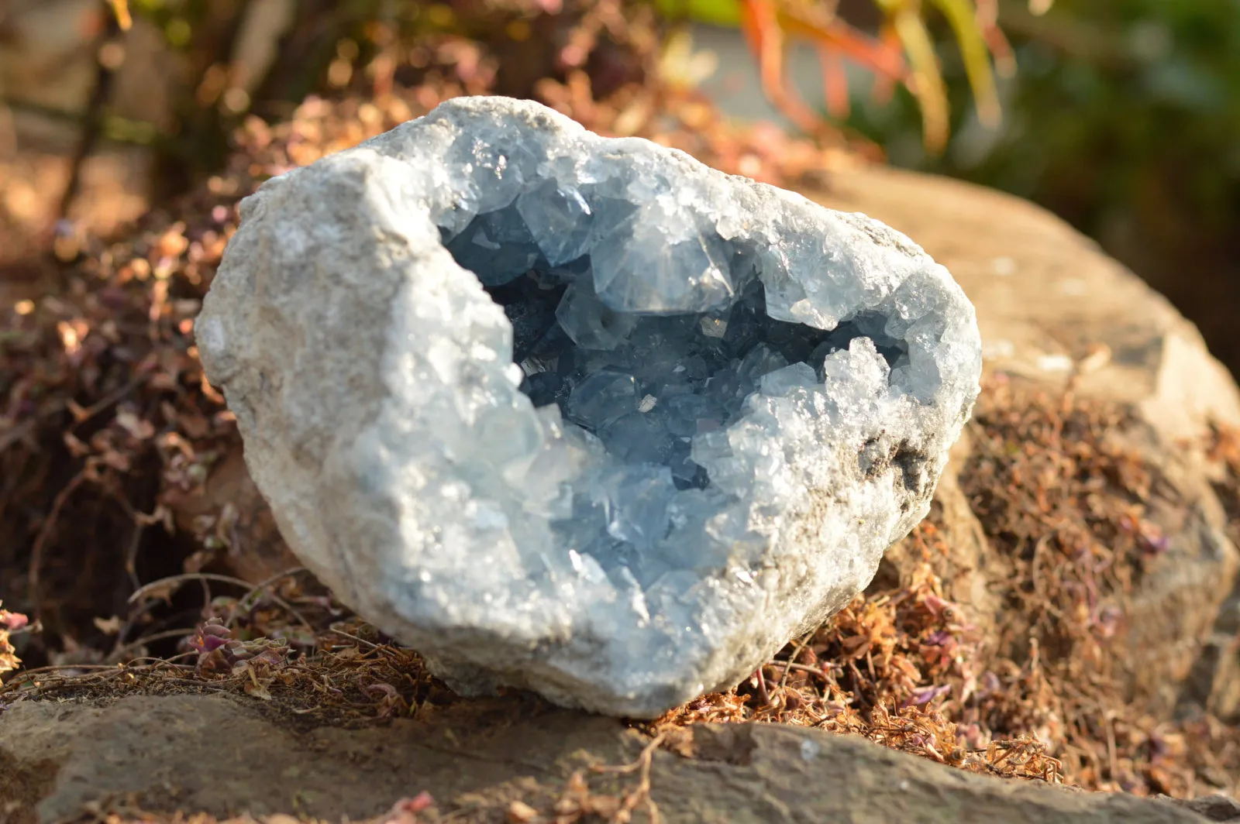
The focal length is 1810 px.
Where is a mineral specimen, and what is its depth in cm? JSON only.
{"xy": [580, 402], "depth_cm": 31.2}
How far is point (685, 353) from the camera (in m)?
0.32
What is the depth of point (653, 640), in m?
0.29
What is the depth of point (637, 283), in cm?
29.9
